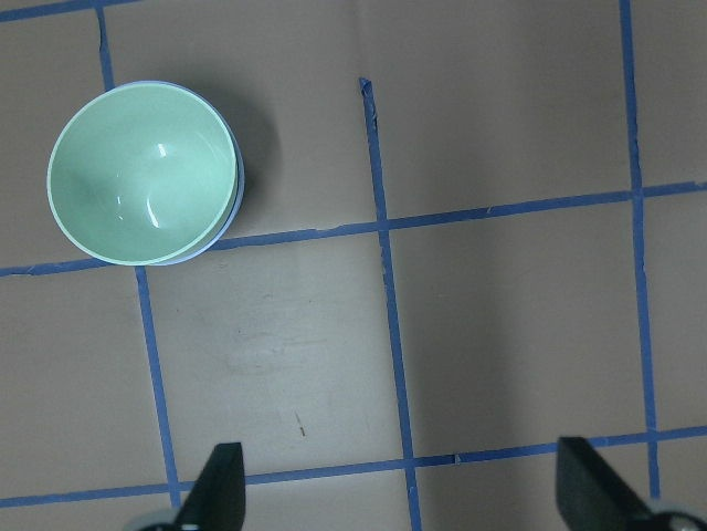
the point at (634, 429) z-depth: 49.3 centimeters
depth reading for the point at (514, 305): 48.4 centimeters
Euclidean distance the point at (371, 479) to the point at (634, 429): 25.9 centimeters
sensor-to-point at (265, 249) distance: 48.4 centimeters
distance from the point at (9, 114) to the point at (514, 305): 50.7 centimeters
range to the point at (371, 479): 50.0 centimeters
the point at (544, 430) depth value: 49.4 centimeters
